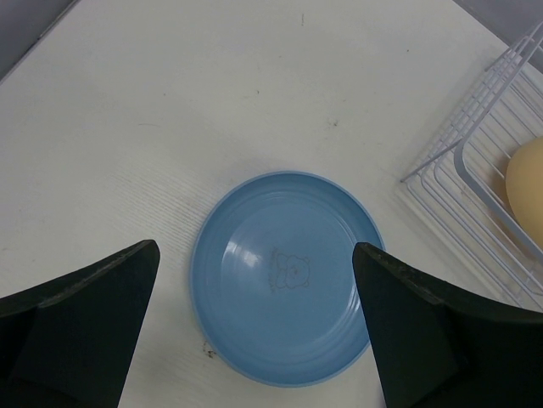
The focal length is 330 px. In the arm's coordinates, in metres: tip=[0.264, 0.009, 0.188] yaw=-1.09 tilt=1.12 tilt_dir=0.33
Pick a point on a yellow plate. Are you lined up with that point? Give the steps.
Yellow plate: pixel (528, 187)
Where the gripper would land if lowered vertically: (208, 264)
Error right in the picture ~ 0.348 m
Error up in the picture ~ 0.092 m
Picture right, in the arm's axes = (cos(yaw), sin(yaw)) = (cos(-1.09), sin(-1.09)) = (0.462, -0.887)
Picture up, in the arm's axes = (-sin(yaw), cos(yaw)) = (0.887, 0.462)
Move = error right * picture right + error up * picture up = 0.348 * (0.462, -0.887) + 0.092 * (0.887, 0.462) = (0.242, -0.266) m
New position = tip + move = (0.264, 0.009) + (0.242, -0.266) = (0.506, -0.257) m
Distance to move = sqrt(0.242**2 + (-0.266)**2) = 0.360 m
Lined up (within 0.02 m)? 0.360 >= 0.02, so no
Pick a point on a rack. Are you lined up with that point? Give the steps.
Rack: pixel (458, 195)
Where the gripper would land if lowered vertically: (208, 264)
Error right in the picture ~ 0.303 m
Error up in the picture ~ 0.090 m
Picture right, in the arm's axes = (cos(yaw), sin(yaw)) = (cos(-1.09), sin(-1.09)) = (0.462, -0.887)
Picture up, in the arm's axes = (-sin(yaw), cos(yaw)) = (0.887, 0.462)
Move = error right * picture right + error up * picture up = 0.303 * (0.462, -0.887) + 0.090 * (0.887, 0.462) = (0.220, -0.227) m
New position = tip + move = (0.264, 0.009) + (0.220, -0.227) = (0.484, -0.218) m
Distance to move = sqrt(0.220**2 + (-0.227)**2) = 0.316 m
Lined up (within 0.02 m)? 0.316 >= 0.02, so no
